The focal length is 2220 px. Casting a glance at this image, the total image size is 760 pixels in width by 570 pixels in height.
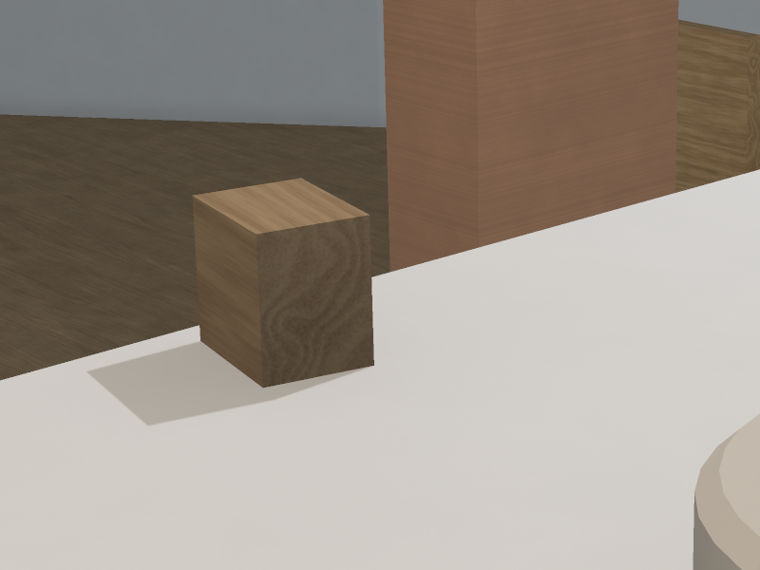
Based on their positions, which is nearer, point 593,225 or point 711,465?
point 711,465

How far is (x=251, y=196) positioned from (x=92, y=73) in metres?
3.592

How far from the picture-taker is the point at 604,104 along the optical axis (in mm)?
1716

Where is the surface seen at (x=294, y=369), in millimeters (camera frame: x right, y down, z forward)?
(-20, 19, 515)

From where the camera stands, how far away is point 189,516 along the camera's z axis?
44.5 centimetres

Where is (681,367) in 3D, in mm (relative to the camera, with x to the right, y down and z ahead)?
(70, 19, 518)

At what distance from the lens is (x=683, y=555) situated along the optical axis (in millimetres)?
422

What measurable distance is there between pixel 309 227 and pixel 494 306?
75mm

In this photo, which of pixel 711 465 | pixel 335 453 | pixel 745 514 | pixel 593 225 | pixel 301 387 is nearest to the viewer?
pixel 745 514

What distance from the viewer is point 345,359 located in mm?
521

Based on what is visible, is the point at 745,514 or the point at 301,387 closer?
the point at 745,514

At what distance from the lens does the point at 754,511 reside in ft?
1.167

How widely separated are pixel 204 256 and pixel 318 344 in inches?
1.50

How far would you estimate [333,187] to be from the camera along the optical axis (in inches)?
141.77

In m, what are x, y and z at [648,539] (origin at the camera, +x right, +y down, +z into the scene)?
(0.052, 0.049, 0.429)

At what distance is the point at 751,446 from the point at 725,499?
0.89 inches

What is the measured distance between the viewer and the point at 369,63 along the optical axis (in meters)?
3.938

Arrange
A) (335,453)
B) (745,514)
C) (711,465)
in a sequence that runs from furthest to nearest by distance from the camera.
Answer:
1. (335,453)
2. (711,465)
3. (745,514)

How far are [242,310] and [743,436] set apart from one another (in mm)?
163

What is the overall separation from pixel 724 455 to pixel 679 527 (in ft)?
0.193

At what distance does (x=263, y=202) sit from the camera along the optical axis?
0.525 metres

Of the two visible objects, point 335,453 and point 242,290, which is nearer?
point 335,453

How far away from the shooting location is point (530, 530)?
43.4 centimetres
